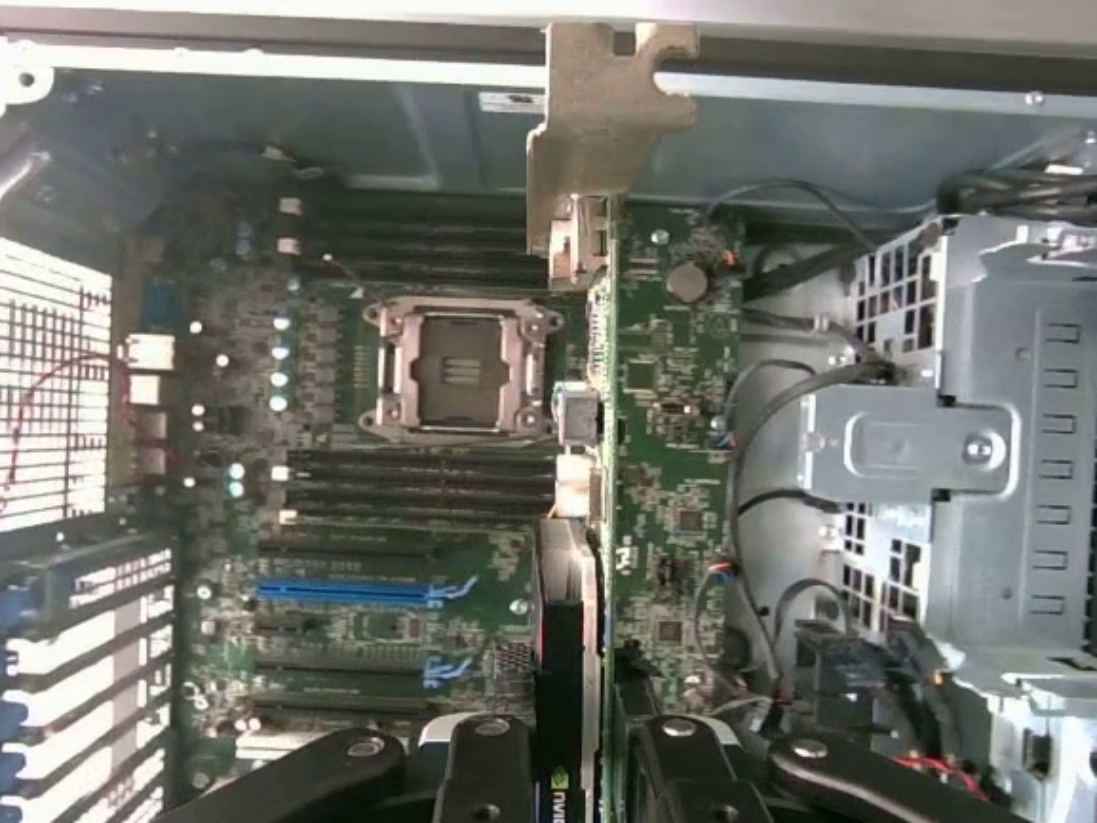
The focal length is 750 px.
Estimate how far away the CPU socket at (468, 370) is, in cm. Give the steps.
Actual size ≈ 8.4 cm
Edges: (380, 369), (543, 372)
Size in pixels = √((543 - 380)² + (372 - 369)²) = 163 px
Depth = focal length × actual size / size in pixels = 750 × 8.4 / 163 = 38.7 cm
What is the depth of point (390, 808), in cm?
9.3
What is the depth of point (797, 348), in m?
0.40
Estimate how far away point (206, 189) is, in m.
0.38
